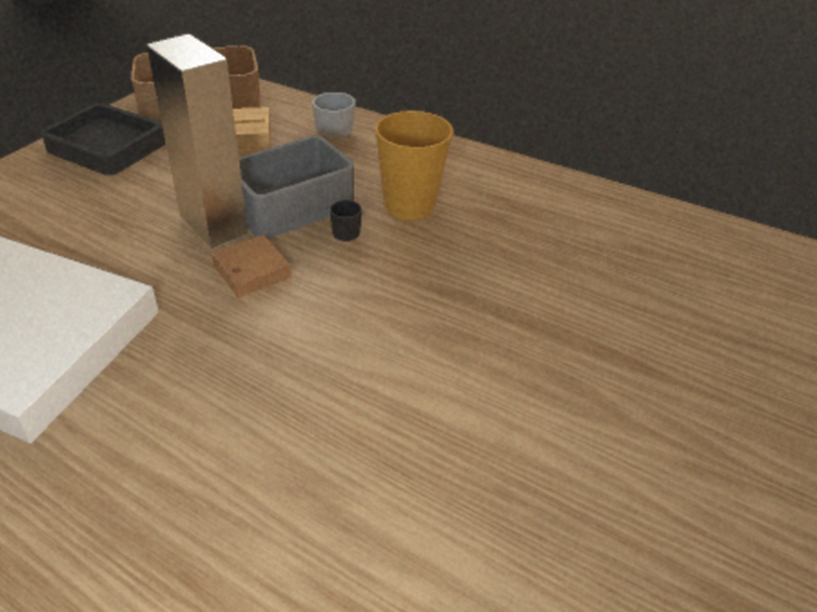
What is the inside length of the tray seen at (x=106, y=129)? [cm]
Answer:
11.4
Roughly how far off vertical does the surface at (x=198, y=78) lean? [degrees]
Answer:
0
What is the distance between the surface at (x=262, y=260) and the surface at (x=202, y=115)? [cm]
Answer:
15.6
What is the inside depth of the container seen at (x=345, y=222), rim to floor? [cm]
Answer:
2.5
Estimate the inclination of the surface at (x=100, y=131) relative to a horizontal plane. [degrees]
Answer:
0
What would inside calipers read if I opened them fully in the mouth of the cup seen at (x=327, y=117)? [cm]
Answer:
5.3
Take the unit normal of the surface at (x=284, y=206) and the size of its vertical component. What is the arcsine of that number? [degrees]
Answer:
0
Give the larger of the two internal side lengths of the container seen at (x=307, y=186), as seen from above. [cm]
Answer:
11.8
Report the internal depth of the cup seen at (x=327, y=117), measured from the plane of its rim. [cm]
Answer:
3.3
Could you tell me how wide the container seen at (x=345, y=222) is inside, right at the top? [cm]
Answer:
3.2
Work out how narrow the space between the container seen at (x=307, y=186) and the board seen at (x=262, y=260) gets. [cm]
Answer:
1.4
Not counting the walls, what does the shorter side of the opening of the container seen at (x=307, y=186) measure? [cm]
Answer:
8.0
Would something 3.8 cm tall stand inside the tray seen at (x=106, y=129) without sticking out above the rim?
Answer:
no
